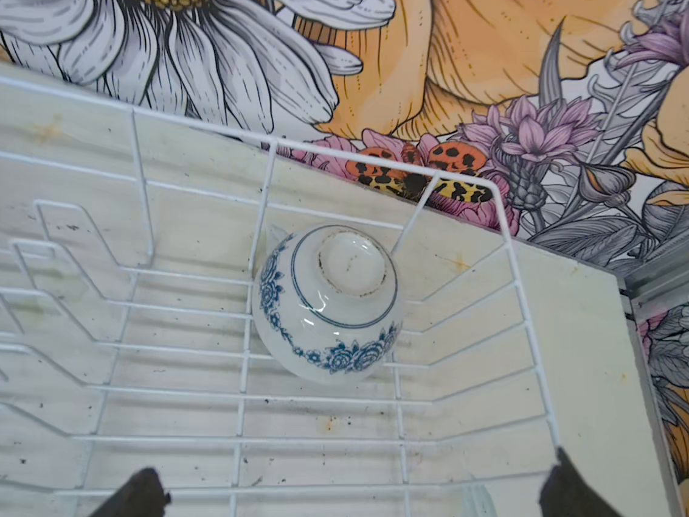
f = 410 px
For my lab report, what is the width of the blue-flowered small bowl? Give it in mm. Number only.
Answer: 93
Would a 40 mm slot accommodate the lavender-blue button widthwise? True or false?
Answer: Not visible.
